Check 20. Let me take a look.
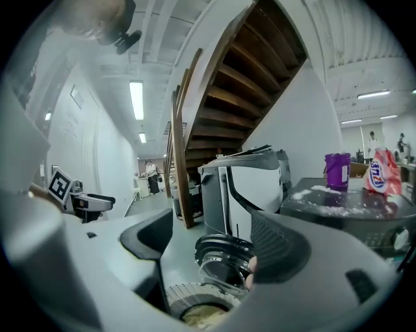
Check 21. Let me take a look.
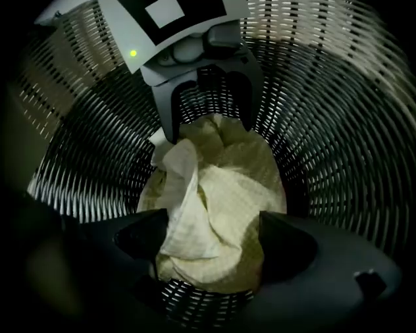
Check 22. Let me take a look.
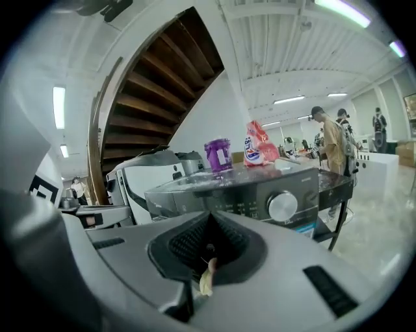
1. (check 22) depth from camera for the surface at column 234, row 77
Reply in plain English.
1.44 m, roughly.
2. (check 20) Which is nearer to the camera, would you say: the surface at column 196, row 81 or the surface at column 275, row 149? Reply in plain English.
Closer: the surface at column 196, row 81
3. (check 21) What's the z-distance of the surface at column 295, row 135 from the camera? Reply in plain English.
It's about 0.13 m away.
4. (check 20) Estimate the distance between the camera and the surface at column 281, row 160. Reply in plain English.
It's about 1.05 m away.
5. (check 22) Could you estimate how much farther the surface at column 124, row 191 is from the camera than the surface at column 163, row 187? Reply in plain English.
Estimated 0.18 m.
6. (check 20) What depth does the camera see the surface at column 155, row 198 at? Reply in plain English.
Around 3.02 m.
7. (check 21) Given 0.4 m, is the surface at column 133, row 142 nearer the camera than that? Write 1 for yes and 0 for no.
1
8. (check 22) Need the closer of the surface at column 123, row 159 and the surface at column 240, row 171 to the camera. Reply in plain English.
the surface at column 240, row 171
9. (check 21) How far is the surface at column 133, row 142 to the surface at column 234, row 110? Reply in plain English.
Close to 0.24 m.
